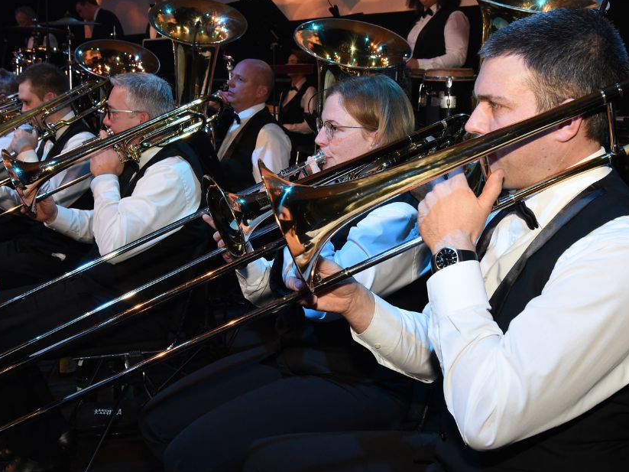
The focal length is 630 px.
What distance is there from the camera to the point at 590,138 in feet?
5.06

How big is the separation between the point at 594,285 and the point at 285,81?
5.99m

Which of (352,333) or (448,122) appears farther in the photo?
(448,122)

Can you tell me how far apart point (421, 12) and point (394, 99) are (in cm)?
341

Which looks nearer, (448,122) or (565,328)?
(565,328)

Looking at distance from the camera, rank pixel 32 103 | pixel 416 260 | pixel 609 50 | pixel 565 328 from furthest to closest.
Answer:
pixel 32 103
pixel 416 260
pixel 609 50
pixel 565 328

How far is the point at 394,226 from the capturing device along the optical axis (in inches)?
86.2

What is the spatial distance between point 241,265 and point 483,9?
5.87 feet

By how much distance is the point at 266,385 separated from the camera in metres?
2.14

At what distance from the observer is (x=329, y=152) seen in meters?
2.46

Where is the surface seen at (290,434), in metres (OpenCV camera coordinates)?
(-0.07, 0.58, 1.84)

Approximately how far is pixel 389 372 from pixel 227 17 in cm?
338

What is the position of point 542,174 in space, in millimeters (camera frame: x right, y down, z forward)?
(553, -150, 1538)

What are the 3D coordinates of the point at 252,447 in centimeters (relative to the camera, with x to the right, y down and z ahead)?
(-18, 60, 179)

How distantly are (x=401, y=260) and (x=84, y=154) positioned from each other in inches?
68.4

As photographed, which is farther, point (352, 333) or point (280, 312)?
point (280, 312)

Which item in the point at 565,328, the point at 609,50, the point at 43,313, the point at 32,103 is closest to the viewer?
the point at 565,328

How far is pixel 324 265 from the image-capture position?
167 cm

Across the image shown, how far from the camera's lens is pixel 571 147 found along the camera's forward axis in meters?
1.52

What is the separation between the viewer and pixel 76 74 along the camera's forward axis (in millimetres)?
6856

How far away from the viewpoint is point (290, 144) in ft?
16.0

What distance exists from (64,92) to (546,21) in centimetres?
360

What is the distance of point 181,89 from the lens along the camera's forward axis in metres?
4.45
